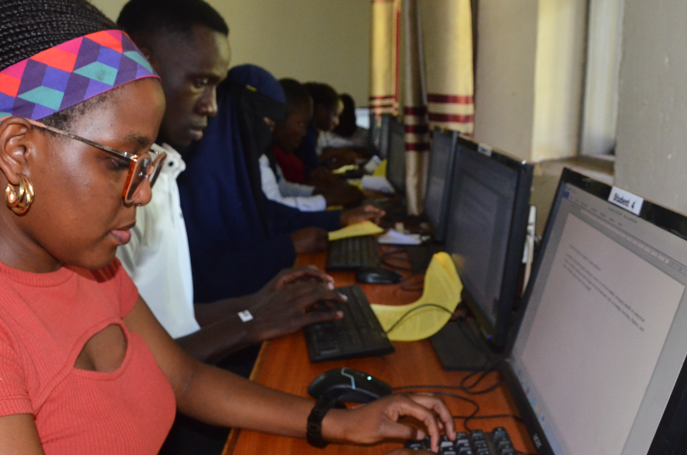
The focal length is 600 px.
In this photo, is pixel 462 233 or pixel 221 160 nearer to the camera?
pixel 462 233

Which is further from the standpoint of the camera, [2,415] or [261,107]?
[261,107]

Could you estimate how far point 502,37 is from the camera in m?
2.06

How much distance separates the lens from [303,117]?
3.65 metres

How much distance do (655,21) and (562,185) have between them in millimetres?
387

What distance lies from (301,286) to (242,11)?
4628 millimetres

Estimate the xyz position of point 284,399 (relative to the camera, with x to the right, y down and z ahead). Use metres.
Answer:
(-0.10, 0.30, 1.04)

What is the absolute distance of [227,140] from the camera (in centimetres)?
216

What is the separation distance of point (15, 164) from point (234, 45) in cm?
520

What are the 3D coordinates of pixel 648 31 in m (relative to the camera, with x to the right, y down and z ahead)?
(0.51, -0.33, 1.03)

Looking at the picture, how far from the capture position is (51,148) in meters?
0.69

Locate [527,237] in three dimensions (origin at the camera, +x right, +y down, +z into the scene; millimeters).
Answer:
(411, 23, 1357)

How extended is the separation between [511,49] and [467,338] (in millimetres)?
1090

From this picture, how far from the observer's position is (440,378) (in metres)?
1.17

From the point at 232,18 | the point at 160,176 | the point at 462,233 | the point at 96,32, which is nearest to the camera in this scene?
the point at 96,32

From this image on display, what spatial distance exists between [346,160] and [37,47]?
4222 millimetres

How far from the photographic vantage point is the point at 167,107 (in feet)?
5.58

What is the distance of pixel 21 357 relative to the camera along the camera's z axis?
2.24 ft

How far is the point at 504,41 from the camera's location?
204cm

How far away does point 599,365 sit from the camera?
62cm

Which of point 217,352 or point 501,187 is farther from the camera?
point 217,352

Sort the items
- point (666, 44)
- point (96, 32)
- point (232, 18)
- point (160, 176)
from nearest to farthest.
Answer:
point (96, 32)
point (666, 44)
point (160, 176)
point (232, 18)

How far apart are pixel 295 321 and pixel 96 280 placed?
1.84 feet
